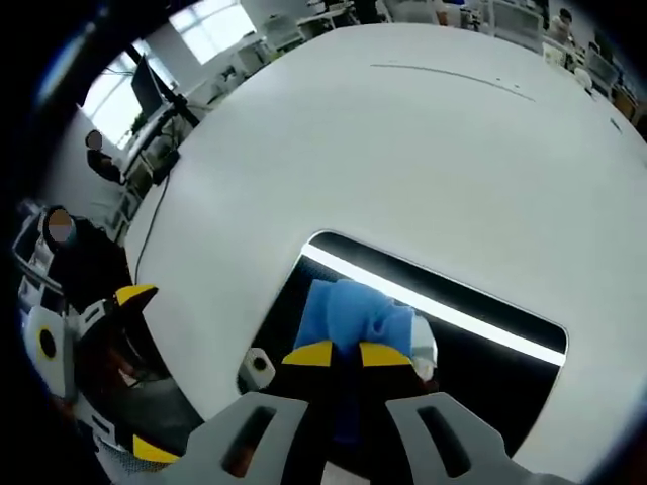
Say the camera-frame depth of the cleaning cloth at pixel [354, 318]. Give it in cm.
10.8 centimeters

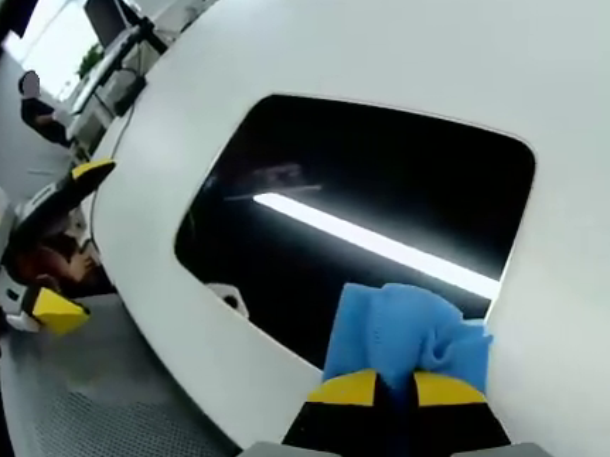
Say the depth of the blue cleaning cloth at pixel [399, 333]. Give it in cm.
10.2 centimeters

